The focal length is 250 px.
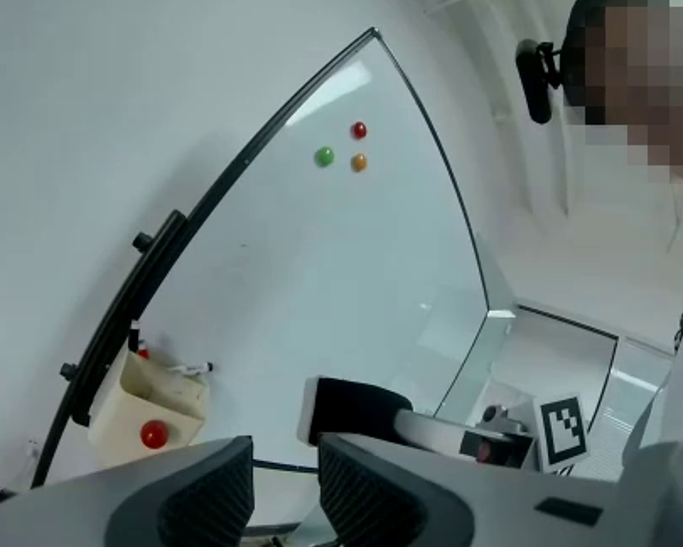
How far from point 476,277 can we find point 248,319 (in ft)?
3.037

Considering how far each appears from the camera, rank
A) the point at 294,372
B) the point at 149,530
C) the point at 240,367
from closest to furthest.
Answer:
the point at 149,530, the point at 240,367, the point at 294,372

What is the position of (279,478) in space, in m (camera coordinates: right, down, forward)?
(-0.245, 0.939, 0.913)

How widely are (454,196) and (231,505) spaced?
85.3 centimetres

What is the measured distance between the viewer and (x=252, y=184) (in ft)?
1.119

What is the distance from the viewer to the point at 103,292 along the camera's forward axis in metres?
0.224

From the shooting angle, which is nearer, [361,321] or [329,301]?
[329,301]

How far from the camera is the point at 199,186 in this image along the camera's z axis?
0.294 metres

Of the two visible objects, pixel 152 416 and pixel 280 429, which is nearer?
pixel 152 416

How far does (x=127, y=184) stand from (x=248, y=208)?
16.3 centimetres

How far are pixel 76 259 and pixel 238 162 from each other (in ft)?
0.799

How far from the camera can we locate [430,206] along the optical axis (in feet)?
2.209

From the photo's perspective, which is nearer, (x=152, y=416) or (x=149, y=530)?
(x=149, y=530)

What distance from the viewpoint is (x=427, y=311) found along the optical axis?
29.61 inches

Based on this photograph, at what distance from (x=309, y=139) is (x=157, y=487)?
0.449m

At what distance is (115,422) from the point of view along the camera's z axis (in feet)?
0.524

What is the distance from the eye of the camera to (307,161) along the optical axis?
399 millimetres

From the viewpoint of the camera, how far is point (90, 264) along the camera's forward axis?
21.2 cm

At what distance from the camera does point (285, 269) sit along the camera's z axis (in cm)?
39.7

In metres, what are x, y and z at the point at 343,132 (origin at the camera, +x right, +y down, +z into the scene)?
(0.011, -0.250, 0.442)

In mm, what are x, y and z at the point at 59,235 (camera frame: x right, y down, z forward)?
(-314, -61, 184)

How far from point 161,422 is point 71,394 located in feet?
0.497

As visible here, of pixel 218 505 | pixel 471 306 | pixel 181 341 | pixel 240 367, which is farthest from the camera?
pixel 471 306
